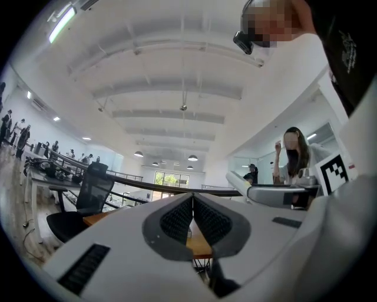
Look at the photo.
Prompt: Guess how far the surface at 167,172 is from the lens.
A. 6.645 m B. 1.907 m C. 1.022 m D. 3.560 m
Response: A

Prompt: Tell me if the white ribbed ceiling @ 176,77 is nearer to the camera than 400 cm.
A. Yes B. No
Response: A

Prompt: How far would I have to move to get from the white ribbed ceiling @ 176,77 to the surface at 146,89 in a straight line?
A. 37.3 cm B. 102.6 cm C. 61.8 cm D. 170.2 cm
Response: B

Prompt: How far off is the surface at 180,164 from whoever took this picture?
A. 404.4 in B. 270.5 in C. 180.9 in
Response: B

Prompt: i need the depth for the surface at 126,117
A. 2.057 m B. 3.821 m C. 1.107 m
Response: B

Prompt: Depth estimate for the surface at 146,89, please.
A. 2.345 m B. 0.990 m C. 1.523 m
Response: A

